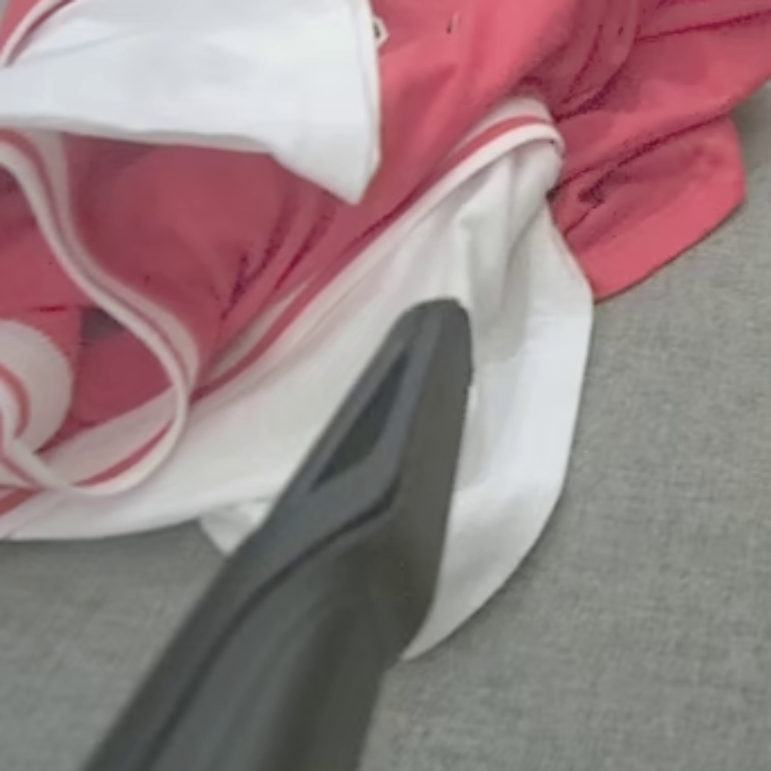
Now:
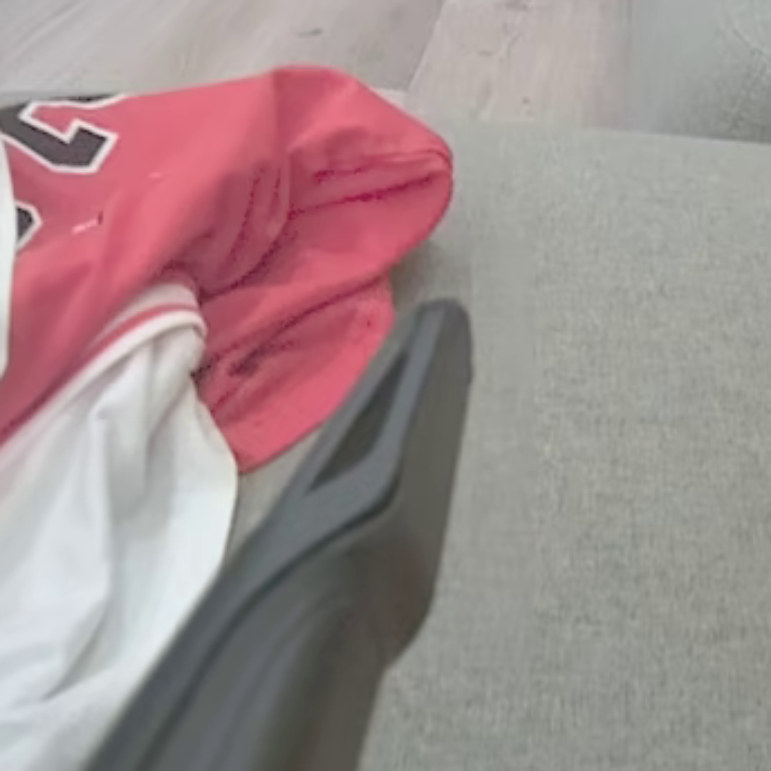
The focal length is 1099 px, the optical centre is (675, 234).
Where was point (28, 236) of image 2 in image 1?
[383, 40]
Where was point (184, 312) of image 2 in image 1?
[543, 126]
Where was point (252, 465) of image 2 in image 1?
[605, 294]
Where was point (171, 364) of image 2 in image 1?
[531, 178]
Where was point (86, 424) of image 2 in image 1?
[449, 232]
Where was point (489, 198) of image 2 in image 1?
out of view
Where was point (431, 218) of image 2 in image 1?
out of view
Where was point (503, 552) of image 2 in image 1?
out of view
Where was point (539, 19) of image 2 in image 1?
out of view
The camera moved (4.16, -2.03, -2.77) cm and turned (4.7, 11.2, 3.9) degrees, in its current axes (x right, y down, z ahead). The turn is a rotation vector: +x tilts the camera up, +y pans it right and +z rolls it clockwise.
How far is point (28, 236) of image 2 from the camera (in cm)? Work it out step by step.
Same point in image 1: (383, 40)
Lens distortion: too large to triangulate
Depth by eye ≈ 30.4 cm
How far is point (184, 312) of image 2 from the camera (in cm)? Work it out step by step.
Same point in image 1: (543, 126)
Lens distortion: small
With the camera's turn undone = (543, 126) rotated by (-4.7, -11.2, -3.9) degrees = (314, 231)
Disparity in x = 314 − 184 = 130 px
Pixels from centre = 314 − 675 = -361 px
Depth = (focal length × move right − pixels from centre × move ahead) ÷ disparity = (1099 × 4.16 − (-361) × (-2.77)) ÷ 130 = (4571.84 − 999.97) ÷ 130 = 3571.87 ÷ 130 = 27.5 cm
